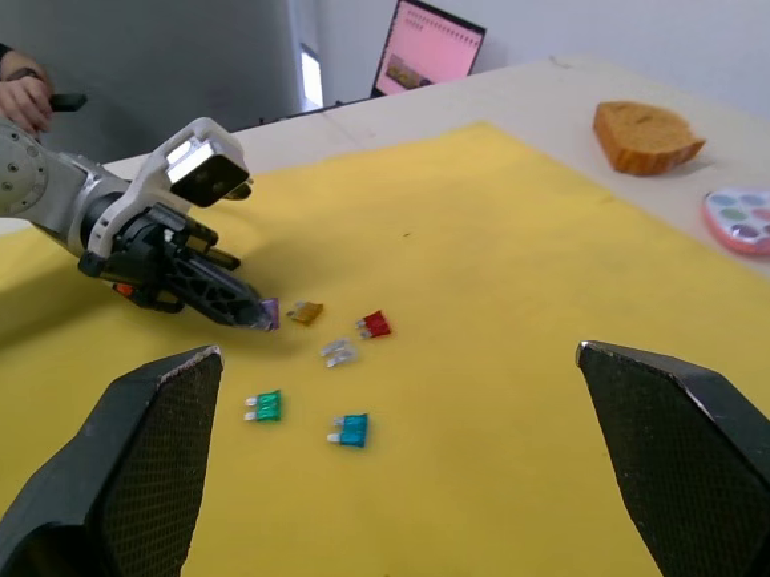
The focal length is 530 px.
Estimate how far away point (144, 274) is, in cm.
32.0
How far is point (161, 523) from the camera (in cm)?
7.1
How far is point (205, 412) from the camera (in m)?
0.096
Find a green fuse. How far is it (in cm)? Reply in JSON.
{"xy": [262, 406], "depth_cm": 28.9}
